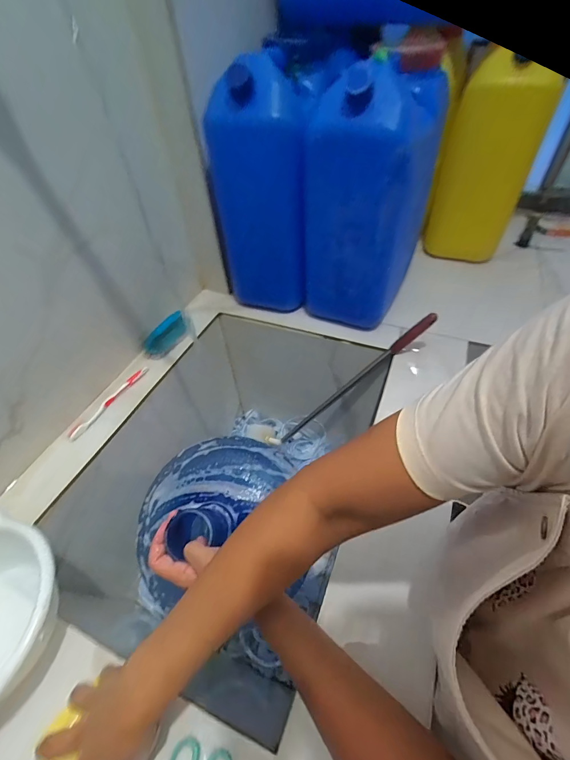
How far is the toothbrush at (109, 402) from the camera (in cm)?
62.6
